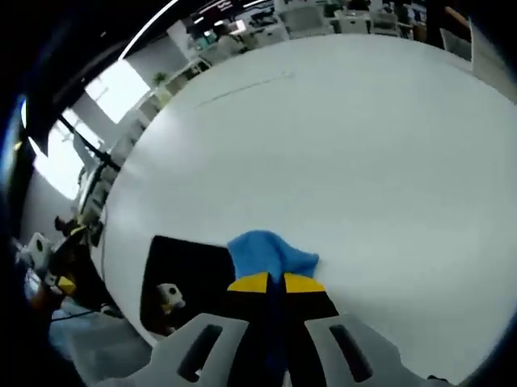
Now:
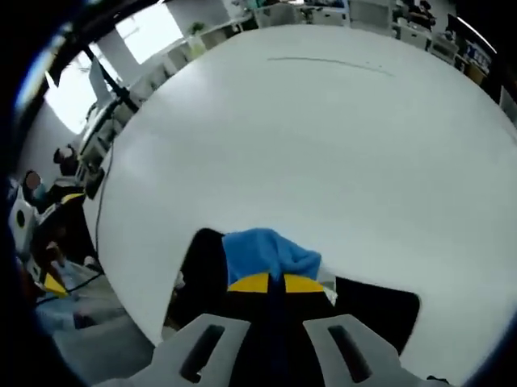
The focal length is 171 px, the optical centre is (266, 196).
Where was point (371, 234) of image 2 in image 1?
[245, 211]
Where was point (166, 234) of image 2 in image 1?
[139, 248]
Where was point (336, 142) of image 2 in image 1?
[227, 154]
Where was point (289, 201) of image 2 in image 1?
[195, 205]
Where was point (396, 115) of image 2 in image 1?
[286, 107]
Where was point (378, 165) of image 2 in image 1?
[256, 157]
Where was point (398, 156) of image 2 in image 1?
[278, 142]
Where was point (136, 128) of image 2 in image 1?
[120, 184]
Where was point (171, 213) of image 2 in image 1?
[142, 234]
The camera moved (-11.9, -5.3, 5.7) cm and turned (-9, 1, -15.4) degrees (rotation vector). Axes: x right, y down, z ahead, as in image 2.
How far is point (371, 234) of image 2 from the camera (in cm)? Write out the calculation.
Match in image 1: (245, 211)
Lens distortion: too large to triangulate
Estimated depth ≈ 12.9 cm
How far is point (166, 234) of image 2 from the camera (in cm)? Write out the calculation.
Match in image 1: (139, 248)
Lens distortion: too large to triangulate
Estimated depth ≈ 17.9 cm
